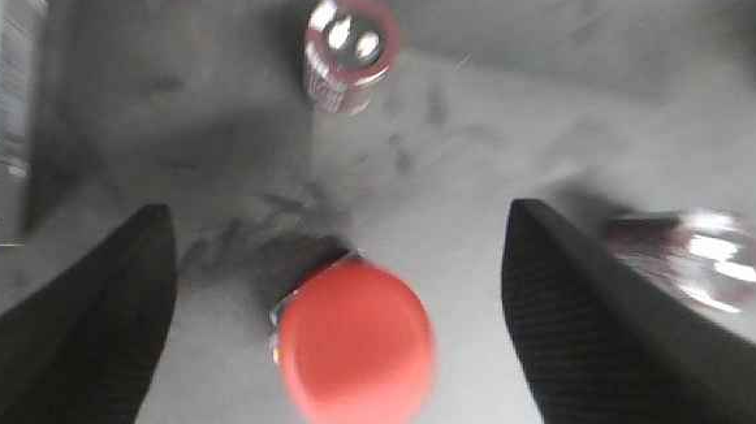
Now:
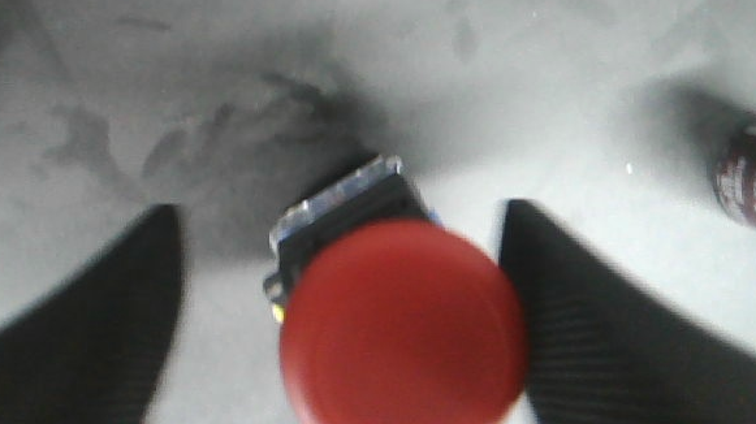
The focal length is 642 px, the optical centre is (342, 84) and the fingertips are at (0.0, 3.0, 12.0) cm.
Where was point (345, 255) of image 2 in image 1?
[315, 291]
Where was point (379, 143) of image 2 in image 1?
[348, 242]
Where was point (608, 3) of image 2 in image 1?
[501, 132]
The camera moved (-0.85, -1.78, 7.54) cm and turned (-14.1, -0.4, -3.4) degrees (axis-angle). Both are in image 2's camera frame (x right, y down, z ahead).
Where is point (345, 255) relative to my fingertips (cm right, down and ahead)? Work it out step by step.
Match in image 1: (315, 291)
Lens distortion: small
Corrected for the turn = (315, 291) rotated by (14.1, 0.4, 3.4) degrees = (314, 125)
Shift in y = 125 - 255 = -130 px
Pixels from centre = 125 - 84 = 41 px
Depth = (focal length * move down - pixels from centre * move ahead) / shift = (642 * (-1.78) - 41 * 7.54) / (-130) = (-1142.76 - 309.14) / (-130) = -1451.9 / (-130) = 11.2 cm
Right of the camera = (x - centre x) * depth / focal length = (345 - 342) * 11.2 / 642 = 0.1 cm
Down from the camera = (y - centre y) * depth / focal length = (255 - 84) * 11.2 / 642 = 3.0 cm
Offset = (right, down, depth) - fingertips = (0.1, 3.0, 11.2) - (0.0, 3.0, 12.0) = (0.1, 0.0, -0.8) cm
Between the fingers? yes
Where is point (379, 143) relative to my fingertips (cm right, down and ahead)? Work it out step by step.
Match in image 1: (348, 242)
Lens distortion: small
Corrected for the turn = (348, 242) rotated by (14.1, 0.4, 3.4) degrees = (348, 81)
Shift in y = 81 - 143 = -62 px
Pixels from centre = 81 - 84 = -3 px
Depth = (focal length * move down - pixels from centre * move ahead) / shift = (642 * (-1.78) - (-3) * 7.54) / (-62) = (-1142.76 - (-22.62)) / (-62) = -1120.14 / (-62) = 18.1 cm
Right of the camera = (x - centre x) * depth / focal length = (379 - 342) * 18.1 / 642 = 1.0 cm
Down from the camera = (y - centre y) * depth / focal length = (143 - 84) * 18.1 / 642 = 1.7 cm
Offset = (right, down, depth) - fingertips = (1.0, 1.7, 18.1) - (0.0, 3.0, 12.0) = (1.0, -1.3, 6.1) cm
Between the fingers? no
